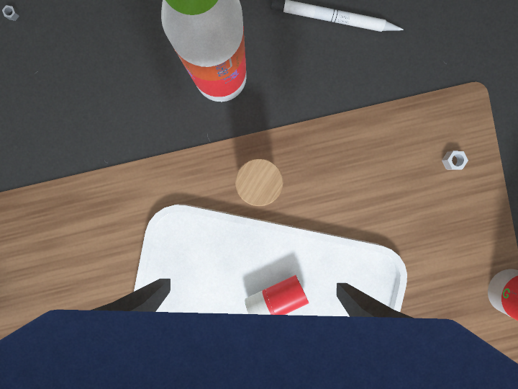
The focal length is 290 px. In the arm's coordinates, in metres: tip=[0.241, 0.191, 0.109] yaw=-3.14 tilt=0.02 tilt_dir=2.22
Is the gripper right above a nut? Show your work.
Nut: at (460, 158)
Going straight down, the gripper lands at: (253, 240)
Gap right in the image: about 0.185 m
Gap up in the image: about 0.080 m
Image right, in the arm's axes = (cos(yaw), sin(yaw)) = (cos(-3.14), sin(-3.14)) = (-1.000, -0.002)
Image up, in the arm's axes = (-sin(yaw), cos(yaw)) = (0.002, -1.000)
Move = gap right * image right + gap up * image up = 0.185 * (-1.000, -0.002) + 0.080 * (0.002, -1.000) = (-0.185, -0.080) m
Goal = tip + move = (0.241, 0.191) + (-0.185, -0.080) = (0.056, 0.111) m
Distance to move = sqrt((-0.185)^2 + (-0.080)^2) = 0.202 m
Lined up (within 0.02 m)? 0.202 >= 0.02, so no
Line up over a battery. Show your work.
Battery: at (278, 298)
Going straight down, the gripper lands at: (253, 240)
Gap right in the image: about 0.022 m
Gap up in the image: about -0.043 m
Image right, in the arm's axes = (cos(yaw), sin(yaw)) = (cos(-3.14), sin(-3.14)) = (-1.000, -0.002)
Image up, in the arm's axes = (-sin(yaw), cos(yaw)) = (0.002, -1.000)
Move = gap right * image right + gap up * image up = 0.022 * (-1.000, -0.002) + (-0.043) * (0.002, -1.000) = (-0.022, 0.043) m
Goal = tip + move = (0.241, 0.191) + (-0.022, 0.043) = (0.219, 0.234) m
Distance to move = sqrt((-0.022)^2 + 0.043^2) = 0.048 m
Already lined up (within 0.02 m)? 0.048 >= 0.02, so no
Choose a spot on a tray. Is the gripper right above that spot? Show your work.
Tray: at (257, 261)
Going straight down, the gripper lands at: (253, 240)
Gap right in the image: about 0.005 m
Gap up in the image: about -0.019 m
Image right, in the arm's axes = (cos(yaw), sin(yaw)) = (cos(-3.14), sin(-3.14)) = (-1.000, -0.002)
Image up, in the arm's axes = (-sin(yaw), cos(yaw)) = (0.002, -1.000)
Move = gap right * image right + gap up * image up = 0.005 * (-1.000, -0.002) + (-0.019) * (0.002, -1.000) = (-0.005, 0.019) m
Goal = tip + move = (0.241, 0.191) + (-0.005, 0.019) = (0.236, 0.210) m
Distance to move = sqrt((-0.005)^2 + 0.019^2) = 0.01965 m
Lined up (within 0.02 m)? 0.01965 < 0.02, so yes
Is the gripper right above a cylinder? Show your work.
Cylinder: at (259, 182)
Going straight down, the gripper lands at: (253, 240)
Gap right in the image: about 0.003 m
Gap up in the image: about 0.053 m
Image right, in the arm's axes = (cos(yaw), sin(yaw)) = (cos(-3.14), sin(-3.14)) = (-1.000, -0.002)
Image up, in the arm's axes = (-sin(yaw), cos(yaw)) = (0.002, -1.000)
Move = gap right * image right + gap up * image up = 0.003 * (-1.000, -0.002) + 0.053 * (0.002, -1.000) = (-0.003, -0.053) m
Goal = tip + move = (0.241, 0.191) + (-0.003, -0.053) = (0.238, 0.138) m
Distance to move = sqrt((-0.003)^2 + (-0.053)^2) = 0.053 m
Lined up (within 0.02 m)? 0.053 >= 0.02, so no
